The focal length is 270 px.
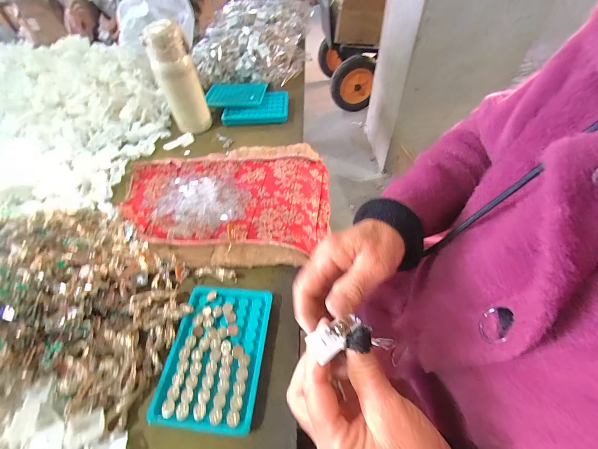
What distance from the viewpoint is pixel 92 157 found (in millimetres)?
482

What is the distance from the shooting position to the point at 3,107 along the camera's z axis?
1.716 ft

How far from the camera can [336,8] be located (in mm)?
1414

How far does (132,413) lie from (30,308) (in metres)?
0.145

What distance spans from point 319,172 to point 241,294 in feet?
0.827

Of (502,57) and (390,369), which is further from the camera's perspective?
(502,57)

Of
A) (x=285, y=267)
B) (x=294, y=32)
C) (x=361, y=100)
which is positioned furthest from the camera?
(x=361, y=100)

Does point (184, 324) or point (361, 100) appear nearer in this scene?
point (184, 324)

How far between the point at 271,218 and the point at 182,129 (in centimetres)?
30.4

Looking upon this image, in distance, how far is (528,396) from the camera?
16.9 centimetres

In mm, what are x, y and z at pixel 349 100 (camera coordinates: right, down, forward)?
(335, -818, 1769)

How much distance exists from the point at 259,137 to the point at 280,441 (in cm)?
47.9

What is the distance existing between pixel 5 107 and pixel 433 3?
1162 millimetres

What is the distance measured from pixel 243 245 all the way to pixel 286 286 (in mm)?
81

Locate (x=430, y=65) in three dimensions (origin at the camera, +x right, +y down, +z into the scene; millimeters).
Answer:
(487, -590, 993)

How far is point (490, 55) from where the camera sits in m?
1.001

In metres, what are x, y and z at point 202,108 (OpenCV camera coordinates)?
(-0.185, -0.222, 0.512)

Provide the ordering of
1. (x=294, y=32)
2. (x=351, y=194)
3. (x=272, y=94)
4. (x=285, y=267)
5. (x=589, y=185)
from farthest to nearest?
1. (x=351, y=194)
2. (x=294, y=32)
3. (x=272, y=94)
4. (x=285, y=267)
5. (x=589, y=185)

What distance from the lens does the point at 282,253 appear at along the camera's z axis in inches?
13.52

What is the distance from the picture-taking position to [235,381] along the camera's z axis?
0.253 m

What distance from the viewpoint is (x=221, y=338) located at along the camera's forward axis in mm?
279

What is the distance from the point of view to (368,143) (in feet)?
5.268

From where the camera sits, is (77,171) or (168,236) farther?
(77,171)
